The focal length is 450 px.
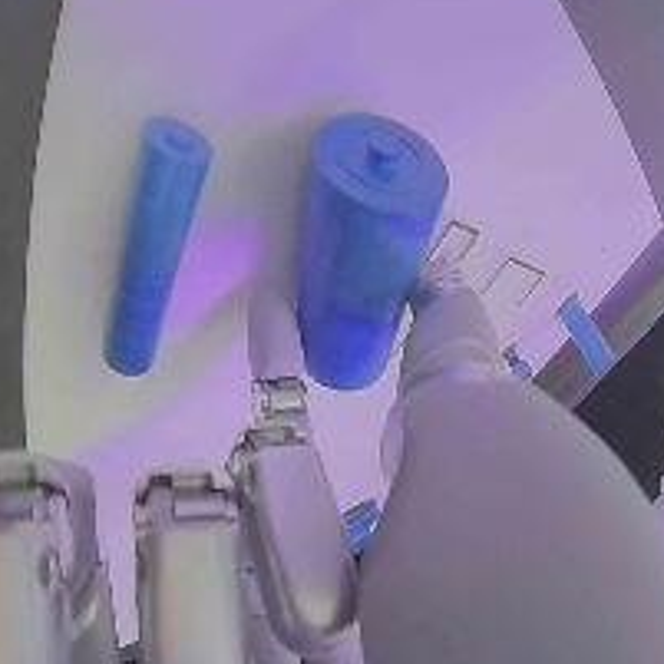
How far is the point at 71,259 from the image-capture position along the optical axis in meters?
0.094

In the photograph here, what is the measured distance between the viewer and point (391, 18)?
0.319ft

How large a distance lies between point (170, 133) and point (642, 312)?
0.586m

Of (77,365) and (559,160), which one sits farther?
(559,160)

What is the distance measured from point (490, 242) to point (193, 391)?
11.1 cm

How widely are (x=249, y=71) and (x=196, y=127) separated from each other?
15 mm

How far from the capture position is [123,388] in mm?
129

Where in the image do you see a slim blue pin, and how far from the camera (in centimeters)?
[150, 242], 8.7 centimeters

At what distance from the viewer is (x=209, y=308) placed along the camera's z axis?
0.423ft

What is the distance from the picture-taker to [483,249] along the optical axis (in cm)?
15.4

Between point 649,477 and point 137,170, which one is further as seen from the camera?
point 649,477

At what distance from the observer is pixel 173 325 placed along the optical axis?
12.5cm

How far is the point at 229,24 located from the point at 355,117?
37 mm

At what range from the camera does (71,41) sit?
6.8 centimetres

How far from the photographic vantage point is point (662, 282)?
44.4cm

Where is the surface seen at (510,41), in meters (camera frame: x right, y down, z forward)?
(0.050, -0.070, 0.117)

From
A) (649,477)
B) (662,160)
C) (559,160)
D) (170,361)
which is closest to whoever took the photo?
(170,361)

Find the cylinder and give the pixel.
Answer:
(368,246)

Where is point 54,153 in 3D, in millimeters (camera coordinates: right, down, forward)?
(-55, -30, 79)
